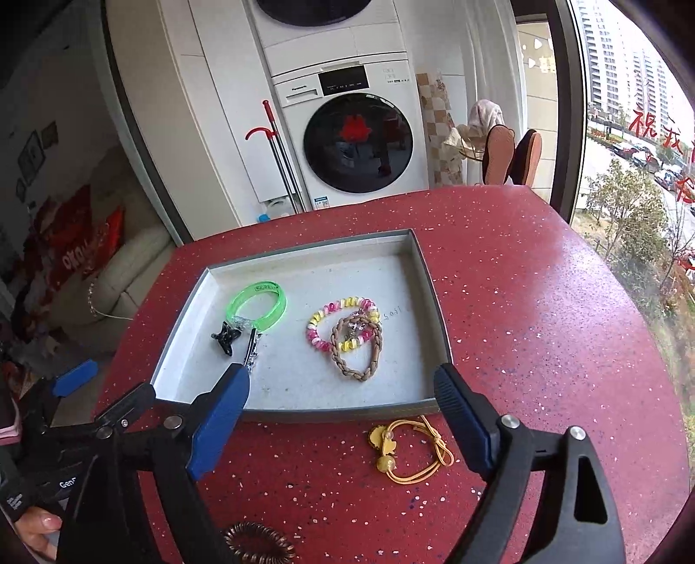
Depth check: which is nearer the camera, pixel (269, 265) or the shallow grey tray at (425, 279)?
The shallow grey tray at (425, 279)

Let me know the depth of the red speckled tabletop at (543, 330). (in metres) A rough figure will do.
0.21 metres

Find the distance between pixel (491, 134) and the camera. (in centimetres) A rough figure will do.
63 centimetres

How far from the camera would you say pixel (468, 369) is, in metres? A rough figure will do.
0.21 metres

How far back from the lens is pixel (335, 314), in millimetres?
278 millimetres

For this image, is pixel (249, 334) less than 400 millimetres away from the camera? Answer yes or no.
Yes

